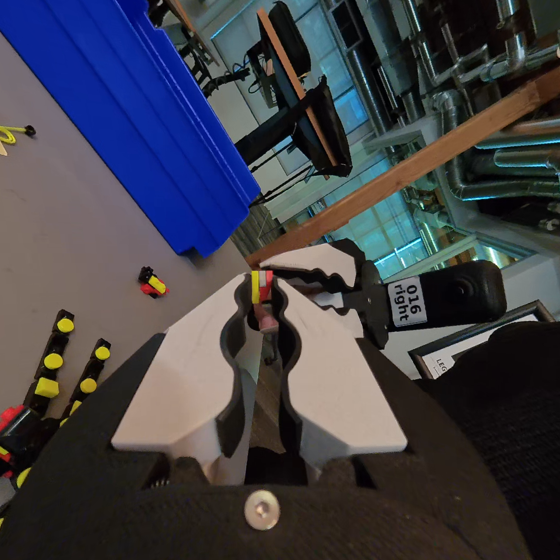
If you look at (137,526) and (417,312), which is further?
(417,312)

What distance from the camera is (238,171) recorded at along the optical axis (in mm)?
494

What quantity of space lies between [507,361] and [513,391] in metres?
0.049

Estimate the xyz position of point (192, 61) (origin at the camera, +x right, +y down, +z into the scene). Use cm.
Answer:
(-125.8, -303.0, 443.9)

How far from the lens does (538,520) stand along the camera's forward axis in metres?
0.164

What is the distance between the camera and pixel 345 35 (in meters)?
5.306

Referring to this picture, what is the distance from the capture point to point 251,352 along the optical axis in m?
0.385

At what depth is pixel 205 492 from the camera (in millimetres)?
48

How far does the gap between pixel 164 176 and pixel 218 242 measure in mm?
84

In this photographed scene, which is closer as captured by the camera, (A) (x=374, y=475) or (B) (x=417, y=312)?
(A) (x=374, y=475)

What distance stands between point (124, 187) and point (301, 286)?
0.230 metres

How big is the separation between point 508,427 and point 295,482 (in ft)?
0.560

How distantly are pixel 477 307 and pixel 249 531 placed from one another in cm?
22.5

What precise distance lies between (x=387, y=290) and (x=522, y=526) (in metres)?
0.176

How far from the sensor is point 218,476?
21.2cm

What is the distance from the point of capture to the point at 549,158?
2.321 meters

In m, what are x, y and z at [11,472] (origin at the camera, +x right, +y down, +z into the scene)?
(-0.107, 0.077, 0.107)

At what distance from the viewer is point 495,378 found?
0.937ft

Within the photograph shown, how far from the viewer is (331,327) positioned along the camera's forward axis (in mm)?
98

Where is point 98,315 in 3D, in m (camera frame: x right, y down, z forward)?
(-0.125, 0.025, 0.195)
